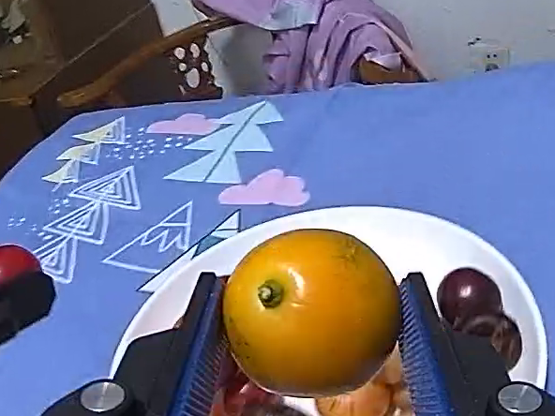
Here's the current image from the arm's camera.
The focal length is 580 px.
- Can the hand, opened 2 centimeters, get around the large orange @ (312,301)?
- No.
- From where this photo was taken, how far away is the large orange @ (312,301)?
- Around 106 millimeters.
